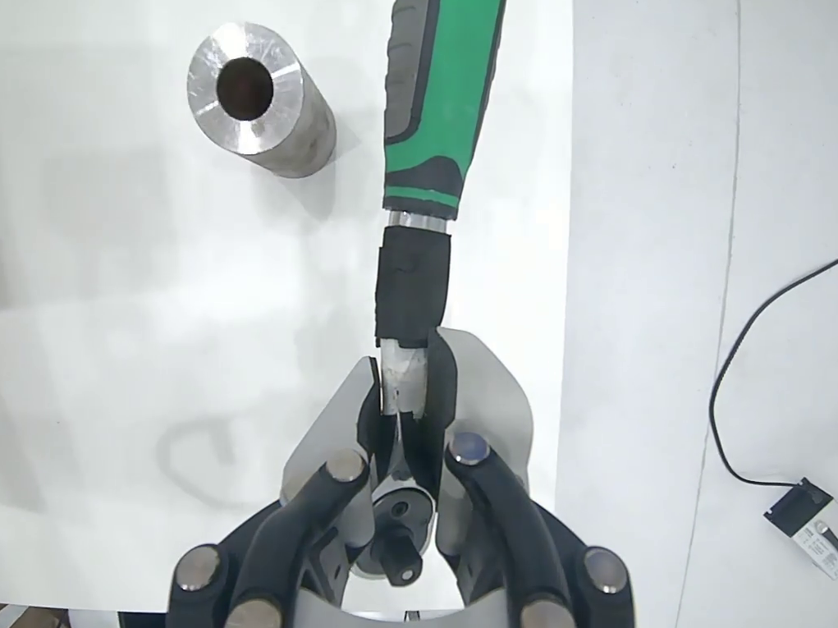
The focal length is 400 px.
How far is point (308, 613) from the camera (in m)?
0.063
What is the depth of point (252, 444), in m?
0.213
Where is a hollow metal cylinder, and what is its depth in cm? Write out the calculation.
Position in the image: (254, 98)
Edges: (210, 35), (304, 176)
Size in pixels = sqrt((304 - 210)^2 + (176 - 35)^2) = 169 px
Actual size ≈ 5.6 cm
Depth = focal length * actual size / size in pixels = 400 * 5.6 / 169 = 13.3 cm
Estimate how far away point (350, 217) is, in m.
0.180
